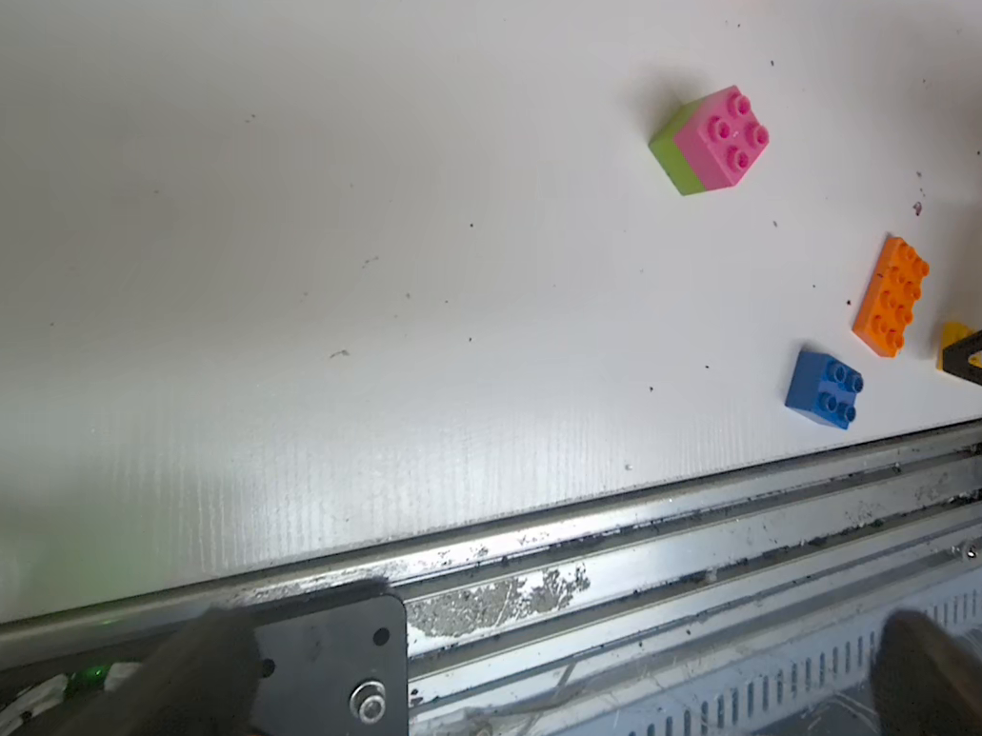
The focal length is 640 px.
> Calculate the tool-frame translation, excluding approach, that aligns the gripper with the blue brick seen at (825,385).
5.6 in to the right, 4.5 in down.
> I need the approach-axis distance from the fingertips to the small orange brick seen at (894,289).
11.0 in.
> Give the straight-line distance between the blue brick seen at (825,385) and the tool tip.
11.3 in.
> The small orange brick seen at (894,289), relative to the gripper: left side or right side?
Right.
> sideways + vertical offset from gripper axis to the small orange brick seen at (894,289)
8.0 in to the right, 3.6 in down.
